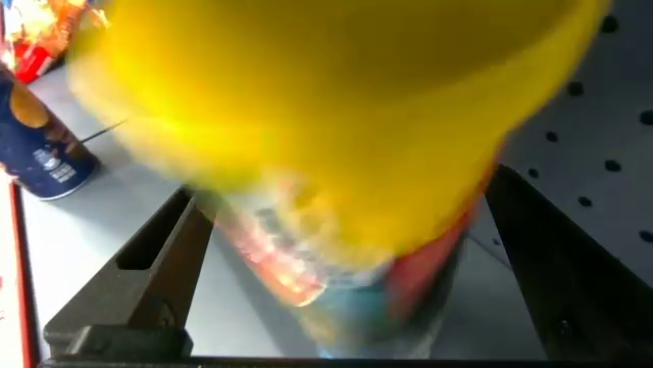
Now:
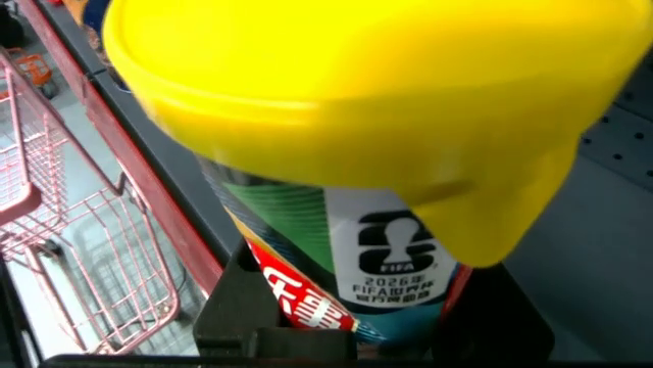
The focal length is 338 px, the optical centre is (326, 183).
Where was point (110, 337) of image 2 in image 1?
out of view
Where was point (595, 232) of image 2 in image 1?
out of view
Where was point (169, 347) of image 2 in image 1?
out of view
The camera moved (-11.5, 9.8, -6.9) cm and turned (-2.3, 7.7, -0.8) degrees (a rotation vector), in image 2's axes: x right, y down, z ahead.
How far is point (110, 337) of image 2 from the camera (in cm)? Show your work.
Match in image 1: out of view, so can't triangulate
Depth ≈ 105.2 cm
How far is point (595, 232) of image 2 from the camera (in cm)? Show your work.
Match in image 1: out of view, so can't triangulate
Depth ≈ 24.1 cm
